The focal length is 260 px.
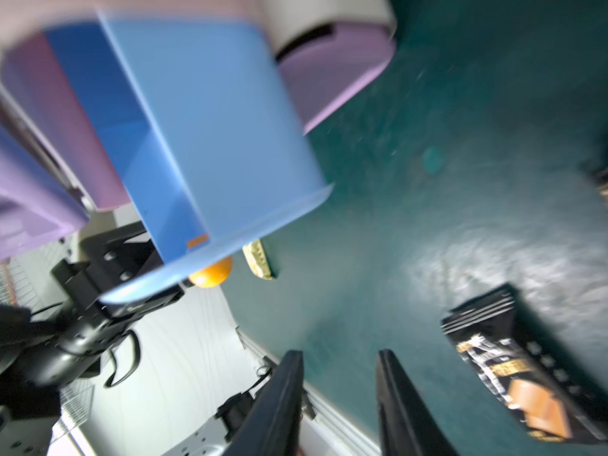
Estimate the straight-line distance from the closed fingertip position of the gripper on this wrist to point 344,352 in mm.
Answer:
227

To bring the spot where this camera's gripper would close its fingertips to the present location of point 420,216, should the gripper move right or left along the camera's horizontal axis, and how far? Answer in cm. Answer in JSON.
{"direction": "right", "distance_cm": 6.2}

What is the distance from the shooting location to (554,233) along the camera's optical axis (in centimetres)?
10.6

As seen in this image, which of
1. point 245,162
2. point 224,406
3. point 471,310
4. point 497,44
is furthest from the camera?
point 224,406

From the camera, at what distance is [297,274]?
0.32 m

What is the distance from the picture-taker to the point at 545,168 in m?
0.10

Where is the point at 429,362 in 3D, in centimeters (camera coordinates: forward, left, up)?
(19.7, -10.1, -10.0)

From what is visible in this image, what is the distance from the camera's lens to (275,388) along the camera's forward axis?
0.248ft

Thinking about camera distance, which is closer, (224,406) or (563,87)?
(563,87)

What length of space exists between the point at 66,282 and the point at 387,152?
271 mm

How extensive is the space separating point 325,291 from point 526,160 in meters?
0.21

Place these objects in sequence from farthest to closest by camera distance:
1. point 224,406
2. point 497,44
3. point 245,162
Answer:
point 224,406
point 497,44
point 245,162

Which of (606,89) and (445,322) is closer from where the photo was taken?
(606,89)

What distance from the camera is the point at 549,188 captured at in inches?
4.03

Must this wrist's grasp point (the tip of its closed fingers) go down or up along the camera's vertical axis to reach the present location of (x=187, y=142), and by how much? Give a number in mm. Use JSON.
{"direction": "up", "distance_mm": 71}

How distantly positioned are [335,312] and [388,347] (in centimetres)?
7.0

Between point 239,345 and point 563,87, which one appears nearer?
point 563,87

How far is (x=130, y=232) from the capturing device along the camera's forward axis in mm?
228

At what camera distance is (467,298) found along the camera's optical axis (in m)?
0.15

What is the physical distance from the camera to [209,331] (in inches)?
31.43

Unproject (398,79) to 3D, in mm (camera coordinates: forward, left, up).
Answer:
(139, -53, 77)

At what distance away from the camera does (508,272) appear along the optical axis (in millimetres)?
127

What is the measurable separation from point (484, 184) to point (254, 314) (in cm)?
50.8

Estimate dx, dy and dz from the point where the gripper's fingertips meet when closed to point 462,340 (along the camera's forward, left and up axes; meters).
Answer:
(0.060, -0.087, -0.016)

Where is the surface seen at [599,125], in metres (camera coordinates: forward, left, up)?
(0.085, -0.110, 0.035)

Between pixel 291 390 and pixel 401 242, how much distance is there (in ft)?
0.42
